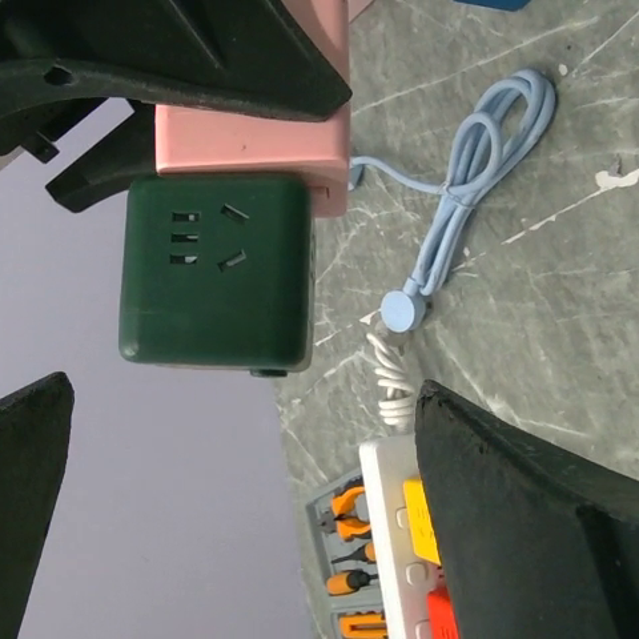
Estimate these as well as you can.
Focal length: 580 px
<question>Splitting the image with a vertical line between the white plastic power strip located at column 388, row 455 and the red cube adapter located at column 208, row 140, is the white plastic power strip located at column 388, row 455 in the right or left part?
A) right B) left</question>
<answer>A</answer>
<question>If the white plastic power strip located at column 388, row 455 and the red cube adapter located at column 208, row 140 swapped places, which one would move leftward in the picture, the white plastic power strip located at column 388, row 455 or the red cube adapter located at column 208, row 140?
A) the red cube adapter B) the white plastic power strip</question>
<answer>B</answer>
<question>If the camera focused exactly on the white plastic power strip located at column 388, row 455, would the red cube adapter located at column 208, row 140 be blurred because it lies in front of the focus or behind the focus?
A) behind the focus B) in front of the focus</question>
<answer>B</answer>
<question>If this photo were flipped upside down, would the white plastic power strip located at column 388, row 455 appear below the red cube adapter located at column 208, row 140?
A) no B) yes</question>
<answer>A</answer>
